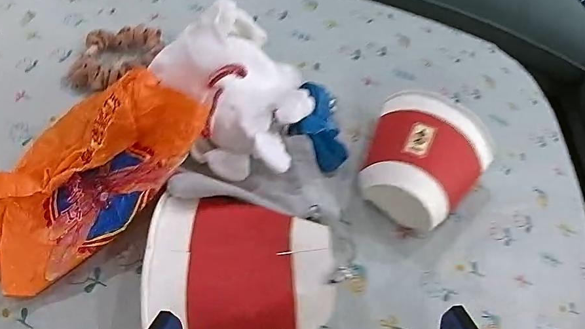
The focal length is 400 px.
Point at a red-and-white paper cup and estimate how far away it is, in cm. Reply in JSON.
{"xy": [429, 154], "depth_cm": 24.1}
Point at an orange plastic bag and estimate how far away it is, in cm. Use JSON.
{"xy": [94, 169], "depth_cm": 20.7}
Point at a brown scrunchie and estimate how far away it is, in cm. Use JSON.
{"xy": [112, 54], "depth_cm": 27.6}
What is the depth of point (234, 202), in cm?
20.2
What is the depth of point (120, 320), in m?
0.186
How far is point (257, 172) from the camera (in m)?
0.242
